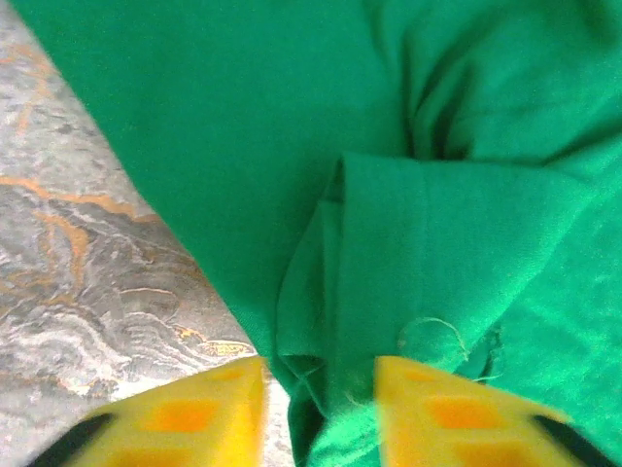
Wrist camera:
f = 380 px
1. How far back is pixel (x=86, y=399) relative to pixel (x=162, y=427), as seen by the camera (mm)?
About 44 mm.
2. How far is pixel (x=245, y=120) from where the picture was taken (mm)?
About 111 mm.
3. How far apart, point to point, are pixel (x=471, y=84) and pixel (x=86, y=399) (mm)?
About 150 mm.
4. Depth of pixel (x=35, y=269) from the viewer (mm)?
About 100 mm.
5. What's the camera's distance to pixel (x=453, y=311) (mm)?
About 107 mm.
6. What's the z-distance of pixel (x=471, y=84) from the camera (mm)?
About 118 mm.
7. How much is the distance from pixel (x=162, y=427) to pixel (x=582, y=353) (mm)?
About 177 mm.
